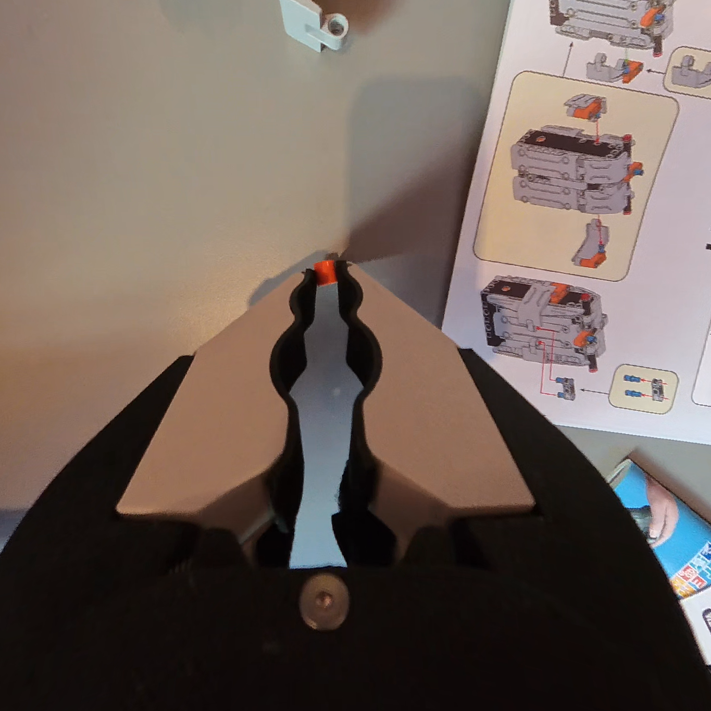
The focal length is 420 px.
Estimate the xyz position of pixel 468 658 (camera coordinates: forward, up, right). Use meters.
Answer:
(0.051, -0.032, 0.012)

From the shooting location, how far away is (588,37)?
13.5 cm

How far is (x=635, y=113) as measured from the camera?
0.145 metres

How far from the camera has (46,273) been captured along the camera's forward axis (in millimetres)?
148

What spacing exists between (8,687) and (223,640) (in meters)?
0.022

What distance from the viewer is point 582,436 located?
0.590 feet

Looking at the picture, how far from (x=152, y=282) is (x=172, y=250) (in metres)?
0.015

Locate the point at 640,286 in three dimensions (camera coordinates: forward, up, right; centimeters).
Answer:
(16.5, 2.9, 10.7)

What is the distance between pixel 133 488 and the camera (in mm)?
68

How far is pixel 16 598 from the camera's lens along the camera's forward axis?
0.055 m

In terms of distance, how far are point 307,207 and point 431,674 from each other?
137 millimetres

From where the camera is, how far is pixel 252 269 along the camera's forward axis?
0.505 ft

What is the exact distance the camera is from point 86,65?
131 mm

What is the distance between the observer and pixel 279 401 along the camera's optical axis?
0.084 meters

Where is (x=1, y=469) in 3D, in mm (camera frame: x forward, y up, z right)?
(166, -44, -143)

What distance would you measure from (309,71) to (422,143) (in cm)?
4.8

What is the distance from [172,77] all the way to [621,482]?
228 mm
